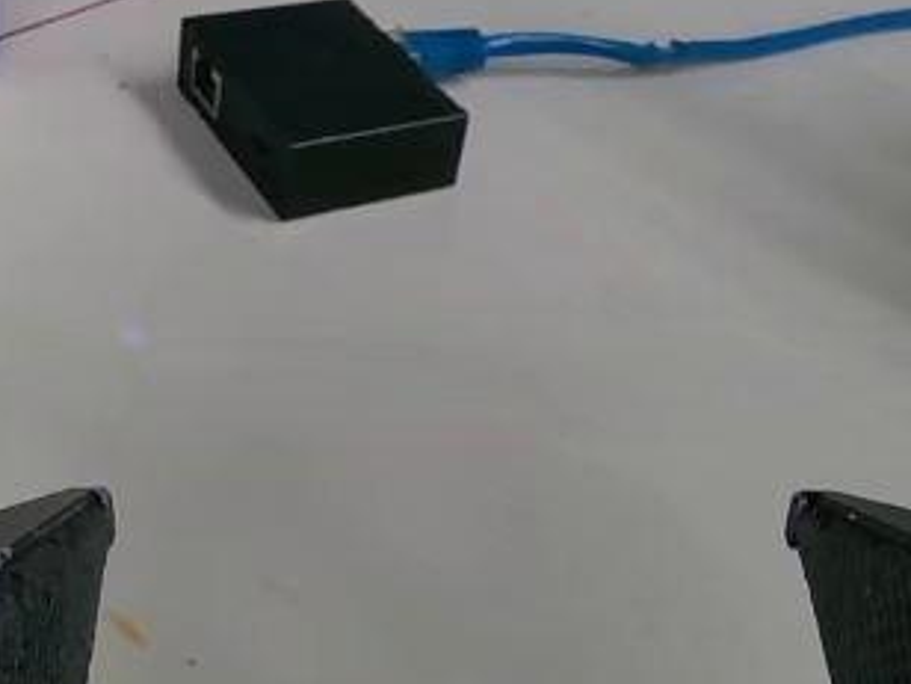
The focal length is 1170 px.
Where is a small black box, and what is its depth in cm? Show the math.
Position in the image: (317, 105)
Edge pixels: (207, 122), (442, 93)
Size in pixels = √((442 - 207)² + (122 - 93)²) = 237 px
Real size ≈ 5.1 cm
Depth = focal length · real size / size in pixels = 1170 · 5.1 / 237 = 25.2 cm
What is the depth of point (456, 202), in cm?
24.6
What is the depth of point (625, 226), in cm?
24.7
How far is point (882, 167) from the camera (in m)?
0.28
